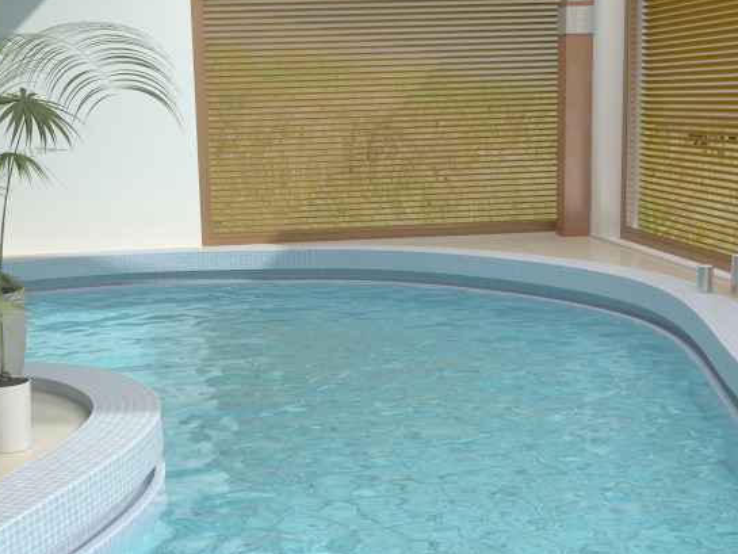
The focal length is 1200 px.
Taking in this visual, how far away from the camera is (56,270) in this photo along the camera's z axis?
1212cm

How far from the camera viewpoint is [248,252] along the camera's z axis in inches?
489

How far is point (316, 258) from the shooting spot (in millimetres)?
12361

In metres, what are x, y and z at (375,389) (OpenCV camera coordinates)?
(0.04, 0.73, 7.76)

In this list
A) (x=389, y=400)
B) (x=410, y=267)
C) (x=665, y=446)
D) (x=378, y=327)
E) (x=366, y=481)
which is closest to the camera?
(x=366, y=481)

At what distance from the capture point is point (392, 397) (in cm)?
754

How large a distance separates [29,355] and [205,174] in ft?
15.3

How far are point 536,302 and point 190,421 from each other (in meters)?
4.63

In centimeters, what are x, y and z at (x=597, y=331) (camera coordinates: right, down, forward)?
(179, 43, 951)

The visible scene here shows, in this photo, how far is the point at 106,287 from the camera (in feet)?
40.3

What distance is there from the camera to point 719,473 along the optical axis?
19.5 feet

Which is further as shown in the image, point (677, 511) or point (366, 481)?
point (366, 481)

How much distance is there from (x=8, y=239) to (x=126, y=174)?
4.79ft

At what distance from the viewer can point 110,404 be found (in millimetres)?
6141

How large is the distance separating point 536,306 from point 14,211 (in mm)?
5824

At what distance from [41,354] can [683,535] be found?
553 centimetres

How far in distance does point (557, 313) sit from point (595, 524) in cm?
514

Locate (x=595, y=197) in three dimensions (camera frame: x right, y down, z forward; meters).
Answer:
(2.46, -0.87, 13.33)

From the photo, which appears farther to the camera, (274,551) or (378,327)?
(378,327)

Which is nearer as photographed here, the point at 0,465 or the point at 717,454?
the point at 0,465

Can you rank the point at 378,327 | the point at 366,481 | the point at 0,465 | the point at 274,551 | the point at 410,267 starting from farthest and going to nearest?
the point at 410,267
the point at 378,327
the point at 366,481
the point at 0,465
the point at 274,551

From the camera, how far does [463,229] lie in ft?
45.3

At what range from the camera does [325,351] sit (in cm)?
895
